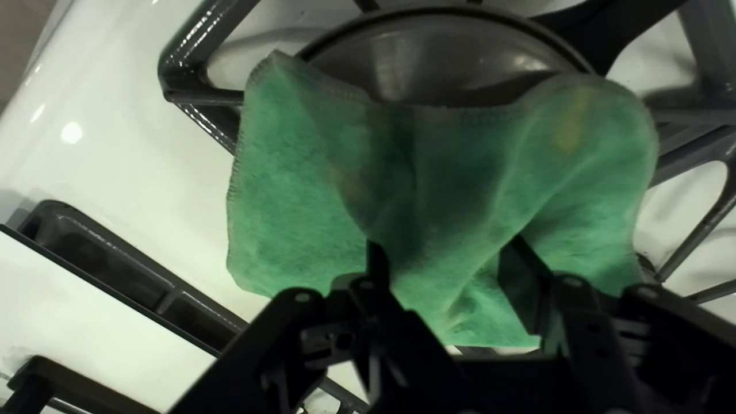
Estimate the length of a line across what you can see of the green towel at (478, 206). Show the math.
Actual size ≈ 15.1 cm
Edge pixels: (229, 188), (635, 218)
Size in pixels = sqrt((635 - 229)^2 + (218 - 188)^2) = 407 px
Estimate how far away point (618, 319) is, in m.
0.115
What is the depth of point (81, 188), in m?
0.320
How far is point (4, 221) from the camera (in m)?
0.345
